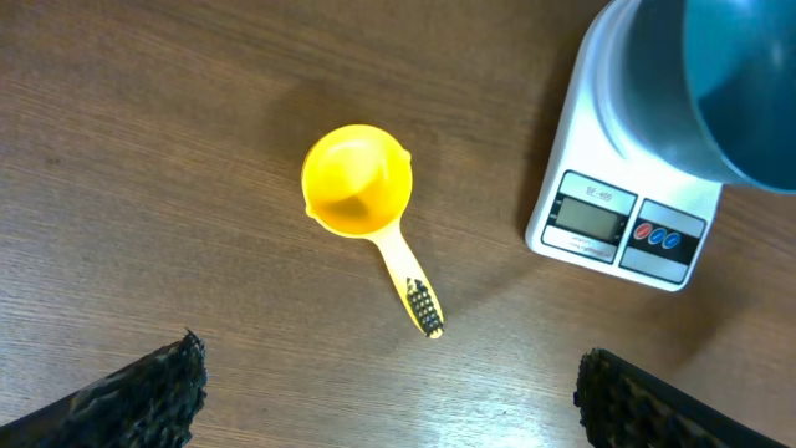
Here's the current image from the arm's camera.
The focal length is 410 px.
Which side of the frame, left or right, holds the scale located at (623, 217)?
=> right
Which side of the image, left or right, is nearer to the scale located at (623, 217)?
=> right
